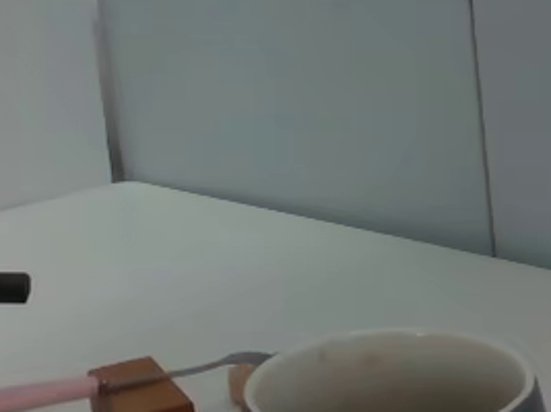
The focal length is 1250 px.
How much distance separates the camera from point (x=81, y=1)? 40.4 inches
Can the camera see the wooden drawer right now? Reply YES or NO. NO
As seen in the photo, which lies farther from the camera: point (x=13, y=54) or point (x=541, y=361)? point (x=13, y=54)
